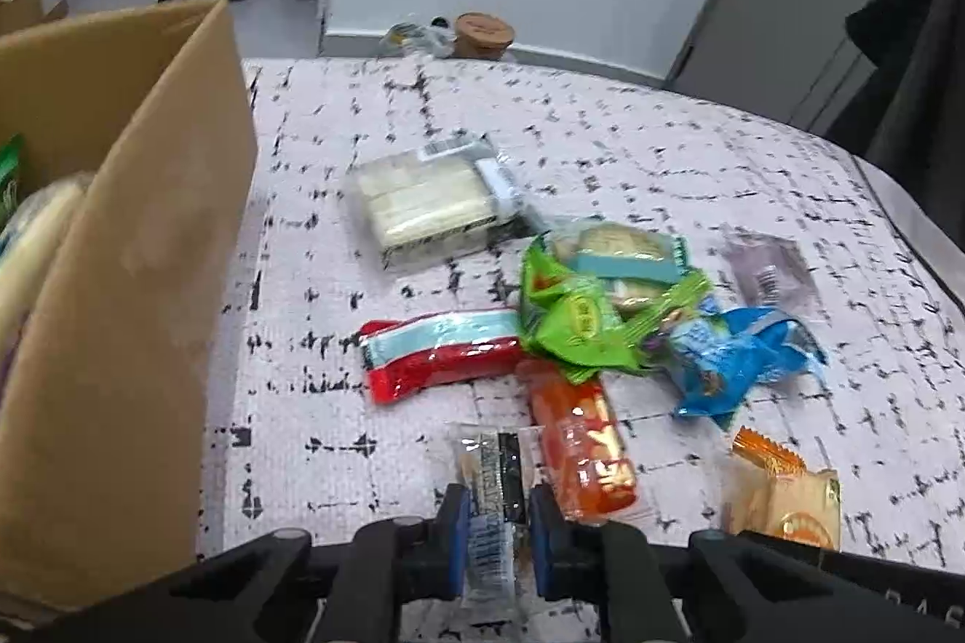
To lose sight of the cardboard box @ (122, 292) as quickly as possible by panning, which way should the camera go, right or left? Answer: right
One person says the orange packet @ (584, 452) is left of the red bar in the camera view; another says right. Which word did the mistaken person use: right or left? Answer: left
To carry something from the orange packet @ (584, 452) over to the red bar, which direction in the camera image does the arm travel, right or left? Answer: left
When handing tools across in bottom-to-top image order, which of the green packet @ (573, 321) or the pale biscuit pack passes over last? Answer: the pale biscuit pack
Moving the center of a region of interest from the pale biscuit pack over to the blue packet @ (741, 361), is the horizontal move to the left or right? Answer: right
